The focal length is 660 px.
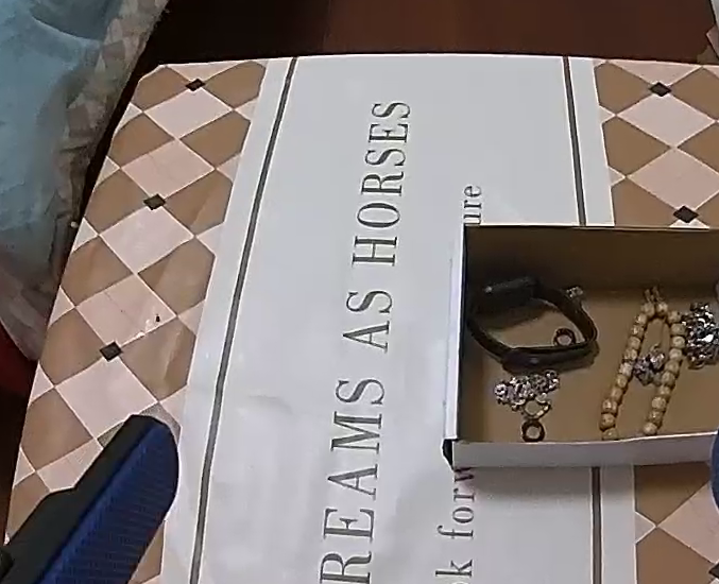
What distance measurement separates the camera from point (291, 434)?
0.38m

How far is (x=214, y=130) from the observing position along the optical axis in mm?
501

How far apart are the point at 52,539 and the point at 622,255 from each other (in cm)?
34.4

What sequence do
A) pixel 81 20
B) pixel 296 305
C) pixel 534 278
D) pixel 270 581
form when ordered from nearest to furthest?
pixel 270 581 < pixel 534 278 < pixel 296 305 < pixel 81 20

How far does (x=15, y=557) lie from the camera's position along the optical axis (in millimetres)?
76

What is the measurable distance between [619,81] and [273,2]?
97.4 centimetres

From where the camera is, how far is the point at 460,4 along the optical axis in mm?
1191

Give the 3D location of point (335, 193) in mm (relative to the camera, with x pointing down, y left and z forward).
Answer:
(-69, 18, 457)

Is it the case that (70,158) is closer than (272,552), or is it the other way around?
(272,552)

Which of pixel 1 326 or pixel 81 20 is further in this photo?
pixel 1 326

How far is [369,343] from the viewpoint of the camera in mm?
403

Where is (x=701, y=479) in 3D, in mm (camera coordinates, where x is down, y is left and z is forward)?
(114, -195, 333)

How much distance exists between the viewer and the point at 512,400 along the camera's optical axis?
1.213 ft

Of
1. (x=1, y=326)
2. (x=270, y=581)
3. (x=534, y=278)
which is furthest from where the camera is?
(x=1, y=326)

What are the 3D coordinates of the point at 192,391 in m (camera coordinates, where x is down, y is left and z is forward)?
(0.064, 0.106, 0.403)

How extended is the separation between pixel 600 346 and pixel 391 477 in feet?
0.49

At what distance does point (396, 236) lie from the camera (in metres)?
0.43

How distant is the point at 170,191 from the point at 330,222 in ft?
0.43

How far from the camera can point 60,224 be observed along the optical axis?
50.8cm

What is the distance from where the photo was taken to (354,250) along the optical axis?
43.4cm

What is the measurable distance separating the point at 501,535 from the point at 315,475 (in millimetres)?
111

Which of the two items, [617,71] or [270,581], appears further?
[617,71]

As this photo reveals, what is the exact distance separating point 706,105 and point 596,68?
97 millimetres
